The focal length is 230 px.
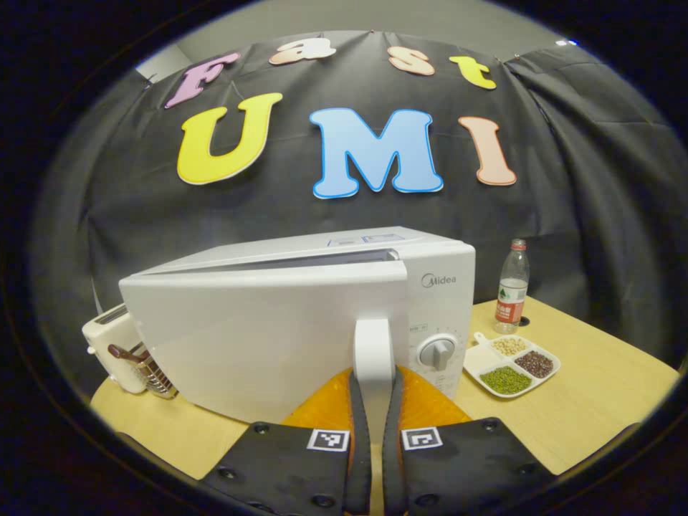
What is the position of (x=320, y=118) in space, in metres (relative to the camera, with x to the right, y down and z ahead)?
(-0.081, -0.454, 0.545)

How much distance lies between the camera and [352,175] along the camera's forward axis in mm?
569

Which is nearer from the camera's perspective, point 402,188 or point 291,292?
point 291,292

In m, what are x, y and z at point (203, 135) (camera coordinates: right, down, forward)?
(-0.444, -0.419, 0.506)

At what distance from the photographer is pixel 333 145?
55.6 centimetres

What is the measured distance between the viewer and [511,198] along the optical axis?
0.586 meters

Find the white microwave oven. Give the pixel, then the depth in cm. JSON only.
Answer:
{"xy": [299, 315], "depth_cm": 14.9}

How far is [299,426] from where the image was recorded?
71 mm

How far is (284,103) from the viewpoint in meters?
0.531

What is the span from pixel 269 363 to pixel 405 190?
1.844 feet

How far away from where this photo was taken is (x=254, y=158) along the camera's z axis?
0.531m

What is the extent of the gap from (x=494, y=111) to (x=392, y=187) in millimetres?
617

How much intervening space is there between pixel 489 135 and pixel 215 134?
0.901 meters

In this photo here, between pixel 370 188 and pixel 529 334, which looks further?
pixel 370 188

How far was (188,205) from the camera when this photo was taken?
0.529 m

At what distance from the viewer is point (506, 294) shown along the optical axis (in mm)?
383

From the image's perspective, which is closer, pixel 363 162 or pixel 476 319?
pixel 476 319

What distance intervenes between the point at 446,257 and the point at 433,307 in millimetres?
56
